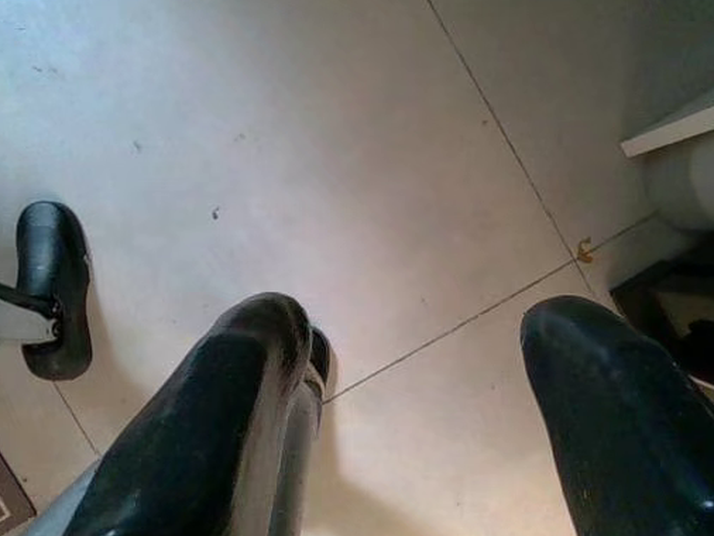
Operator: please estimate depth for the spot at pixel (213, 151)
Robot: ~631 millimetres
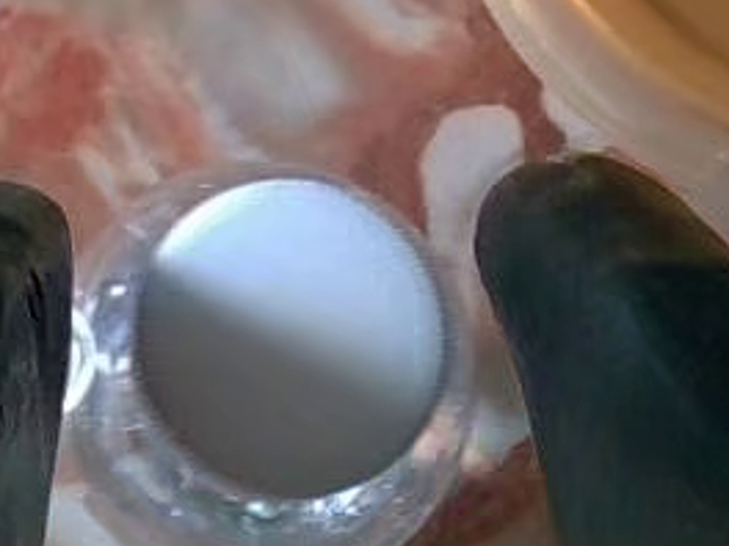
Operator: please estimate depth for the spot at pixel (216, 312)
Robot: ~98 millimetres
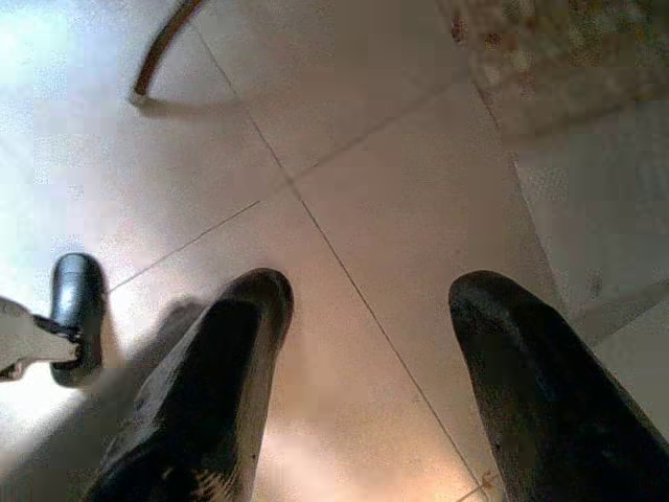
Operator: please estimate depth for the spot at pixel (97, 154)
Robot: ~608 millimetres
